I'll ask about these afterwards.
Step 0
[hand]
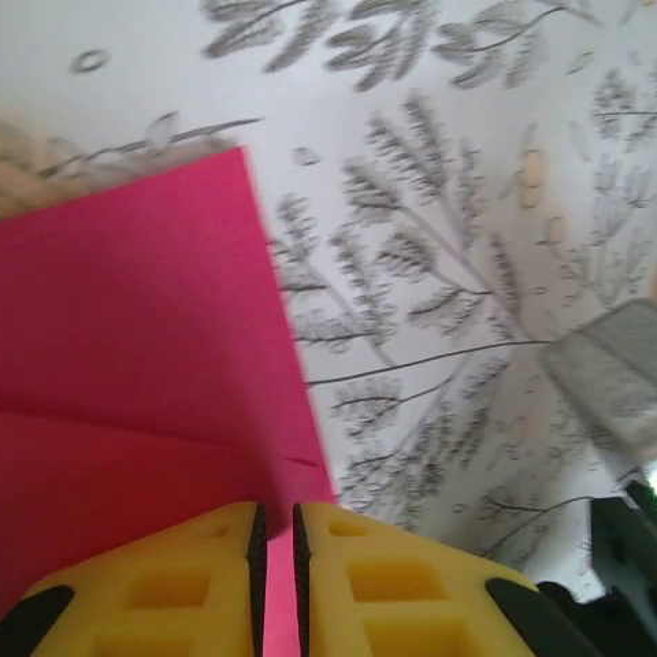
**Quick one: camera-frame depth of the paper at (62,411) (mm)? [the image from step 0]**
71mm

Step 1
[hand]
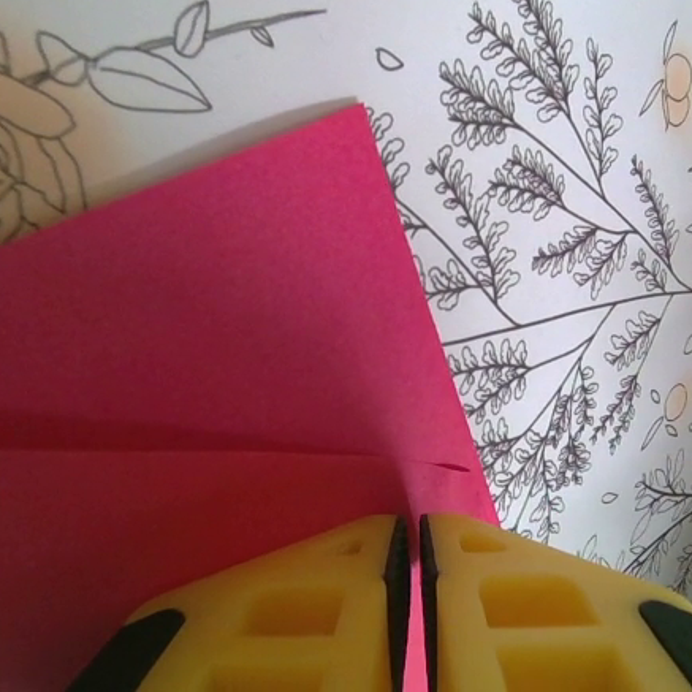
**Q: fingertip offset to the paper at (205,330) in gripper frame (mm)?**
left 24mm, up 40mm and back 8mm

